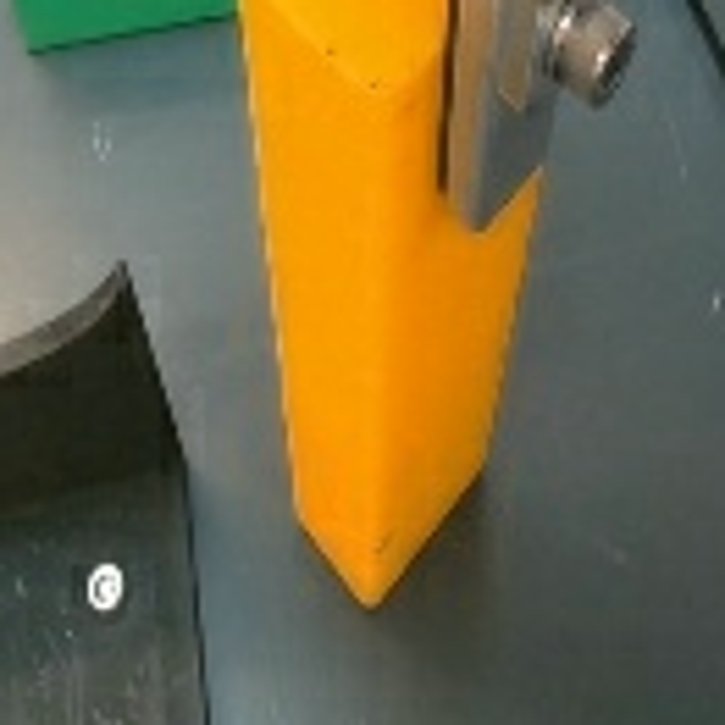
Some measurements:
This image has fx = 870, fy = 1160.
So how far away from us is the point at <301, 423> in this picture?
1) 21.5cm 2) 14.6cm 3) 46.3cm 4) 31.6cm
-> 1
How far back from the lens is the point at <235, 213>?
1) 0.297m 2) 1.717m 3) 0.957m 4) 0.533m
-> 1
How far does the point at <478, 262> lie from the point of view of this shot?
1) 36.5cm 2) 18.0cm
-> 2
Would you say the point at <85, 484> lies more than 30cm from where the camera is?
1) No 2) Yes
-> 1
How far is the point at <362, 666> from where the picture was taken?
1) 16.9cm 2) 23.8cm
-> 2
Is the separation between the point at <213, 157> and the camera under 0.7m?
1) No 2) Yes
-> 2
